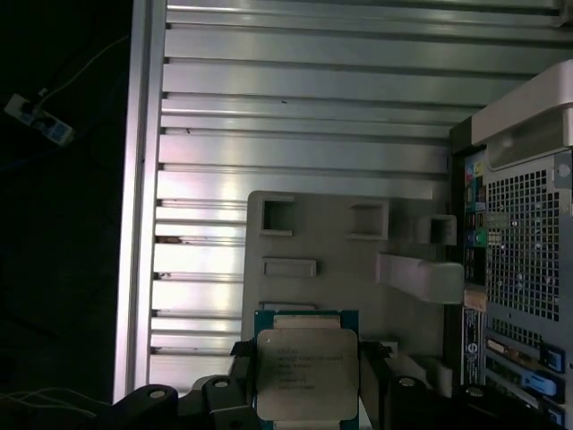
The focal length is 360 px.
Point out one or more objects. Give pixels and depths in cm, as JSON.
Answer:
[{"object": "cpu", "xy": [303, 371], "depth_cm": 14.3}, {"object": "grey holder tray", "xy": [322, 233], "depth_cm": 38.1}]

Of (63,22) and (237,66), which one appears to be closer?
(237,66)

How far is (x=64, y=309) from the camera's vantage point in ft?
3.852

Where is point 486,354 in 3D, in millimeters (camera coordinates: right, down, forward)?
(203, 137, 356)

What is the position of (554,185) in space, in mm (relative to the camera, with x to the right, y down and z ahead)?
(194, -24, 252)

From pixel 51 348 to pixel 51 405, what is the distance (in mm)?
186

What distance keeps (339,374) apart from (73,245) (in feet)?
4.174

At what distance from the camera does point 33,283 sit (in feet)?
3.849

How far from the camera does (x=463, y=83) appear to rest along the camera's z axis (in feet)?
1.308

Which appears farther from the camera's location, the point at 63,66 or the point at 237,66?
the point at 63,66

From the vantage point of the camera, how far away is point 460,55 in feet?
1.311

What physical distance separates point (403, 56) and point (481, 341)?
0.321m

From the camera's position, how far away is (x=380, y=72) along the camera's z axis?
0.398 m

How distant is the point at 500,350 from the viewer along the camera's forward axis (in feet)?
1.076

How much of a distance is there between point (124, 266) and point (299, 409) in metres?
0.297

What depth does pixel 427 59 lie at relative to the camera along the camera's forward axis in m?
0.399

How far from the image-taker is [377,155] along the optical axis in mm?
393
